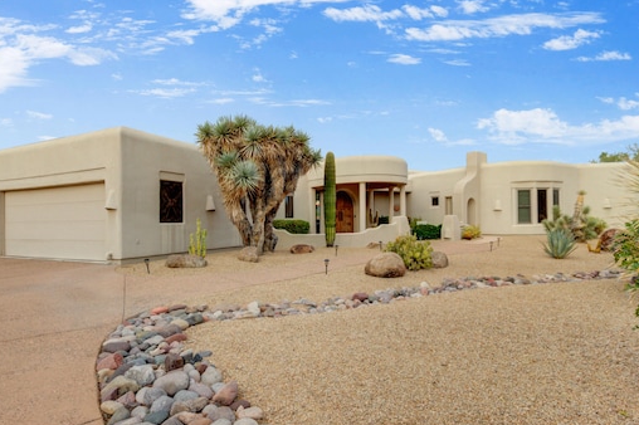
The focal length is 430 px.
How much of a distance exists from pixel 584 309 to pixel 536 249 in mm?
9915

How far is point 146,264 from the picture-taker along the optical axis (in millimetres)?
10649

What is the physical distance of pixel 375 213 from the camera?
896 inches

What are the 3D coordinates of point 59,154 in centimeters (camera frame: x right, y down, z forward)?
(-794, -179, 1270)

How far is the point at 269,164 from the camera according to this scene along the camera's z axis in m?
13.0

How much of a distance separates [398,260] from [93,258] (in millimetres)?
8776

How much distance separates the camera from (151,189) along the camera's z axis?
12.4m

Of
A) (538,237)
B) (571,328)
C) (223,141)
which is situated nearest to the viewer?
(571,328)

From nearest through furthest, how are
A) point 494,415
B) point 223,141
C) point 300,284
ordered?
point 494,415 < point 300,284 < point 223,141

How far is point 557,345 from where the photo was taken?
4.40 meters

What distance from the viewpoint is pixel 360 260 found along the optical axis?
469 inches

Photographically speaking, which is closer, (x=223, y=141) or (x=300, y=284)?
(x=300, y=284)

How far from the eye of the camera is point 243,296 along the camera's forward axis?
7.21 meters

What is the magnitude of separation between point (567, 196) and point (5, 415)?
24963 mm

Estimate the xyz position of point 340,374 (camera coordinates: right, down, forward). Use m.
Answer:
(0.17, 1.37, 3.70)

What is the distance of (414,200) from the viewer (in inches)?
990

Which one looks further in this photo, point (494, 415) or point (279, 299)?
point (279, 299)

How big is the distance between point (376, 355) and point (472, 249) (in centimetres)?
1163

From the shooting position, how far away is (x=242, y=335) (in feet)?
15.8

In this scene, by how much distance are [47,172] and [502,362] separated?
13.9 metres

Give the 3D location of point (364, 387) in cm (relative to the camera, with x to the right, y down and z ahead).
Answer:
(35, 138, 344)

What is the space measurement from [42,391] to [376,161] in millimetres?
16532

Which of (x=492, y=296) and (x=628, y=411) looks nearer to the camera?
(x=628, y=411)
